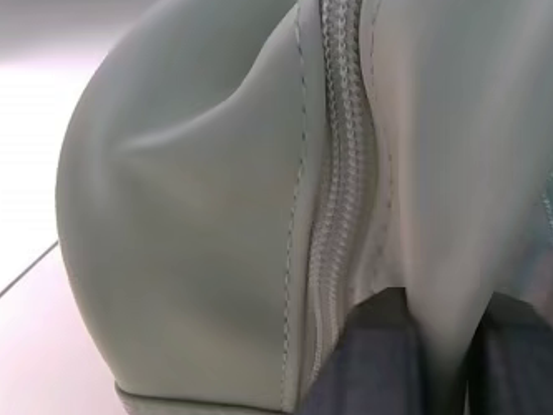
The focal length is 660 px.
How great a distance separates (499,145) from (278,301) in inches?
2.07

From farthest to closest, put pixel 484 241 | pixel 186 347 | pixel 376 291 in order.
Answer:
pixel 186 347 → pixel 376 291 → pixel 484 241

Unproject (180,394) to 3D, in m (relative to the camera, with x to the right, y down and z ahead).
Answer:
(-0.020, 0.039, 0.137)

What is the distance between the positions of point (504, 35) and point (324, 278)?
0.153 feet

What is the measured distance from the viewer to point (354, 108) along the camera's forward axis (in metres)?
0.098

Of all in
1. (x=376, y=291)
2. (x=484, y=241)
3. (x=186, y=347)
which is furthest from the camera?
(x=186, y=347)

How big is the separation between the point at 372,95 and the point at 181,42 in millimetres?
44

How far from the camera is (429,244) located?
0.274 feet

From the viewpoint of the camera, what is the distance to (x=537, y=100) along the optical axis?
0.257 ft

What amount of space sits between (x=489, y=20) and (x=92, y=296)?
8.8 cm

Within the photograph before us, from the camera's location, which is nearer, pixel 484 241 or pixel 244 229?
pixel 484 241

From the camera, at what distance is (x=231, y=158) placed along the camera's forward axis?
0.359ft

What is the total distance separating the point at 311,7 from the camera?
10.1 cm

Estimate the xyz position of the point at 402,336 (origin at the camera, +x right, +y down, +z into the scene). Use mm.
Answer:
(15, 15, 77)

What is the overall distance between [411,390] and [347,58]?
5.1 centimetres

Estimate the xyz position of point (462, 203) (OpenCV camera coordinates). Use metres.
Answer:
(0.023, -0.001, 0.081)

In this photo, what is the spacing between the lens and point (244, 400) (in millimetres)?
130

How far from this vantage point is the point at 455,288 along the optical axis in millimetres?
80

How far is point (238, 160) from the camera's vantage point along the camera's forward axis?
109 mm

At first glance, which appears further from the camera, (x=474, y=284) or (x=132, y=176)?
(x=132, y=176)

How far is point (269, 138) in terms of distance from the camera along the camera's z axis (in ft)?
0.347

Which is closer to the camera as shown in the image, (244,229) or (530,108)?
(530,108)

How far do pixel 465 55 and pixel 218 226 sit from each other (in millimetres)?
52
